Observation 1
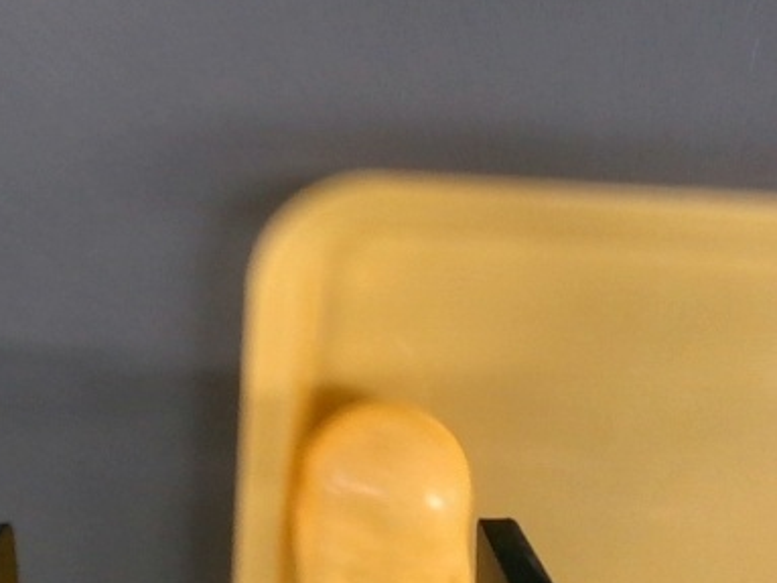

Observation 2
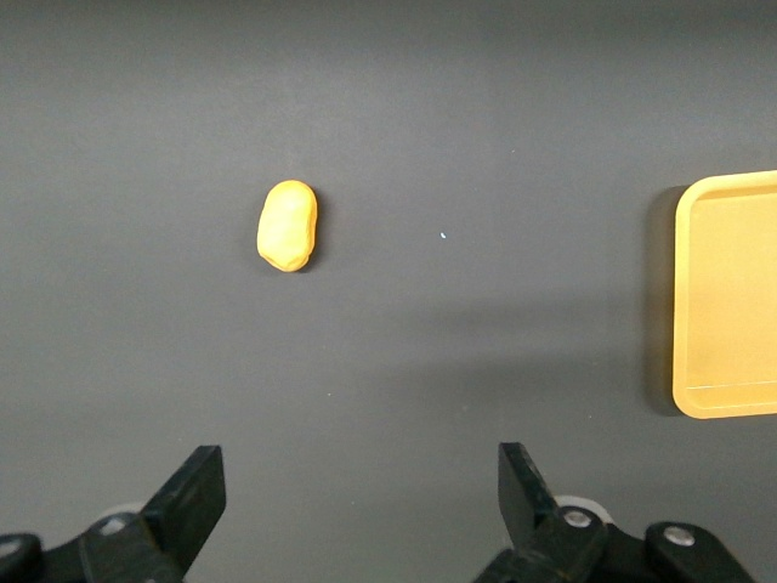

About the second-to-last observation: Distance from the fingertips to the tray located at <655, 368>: 18.0 centimeters.
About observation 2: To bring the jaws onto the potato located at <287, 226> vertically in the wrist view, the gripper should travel 10.5 centimeters up.
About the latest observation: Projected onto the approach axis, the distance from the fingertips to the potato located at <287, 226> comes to 31.5 centimeters.
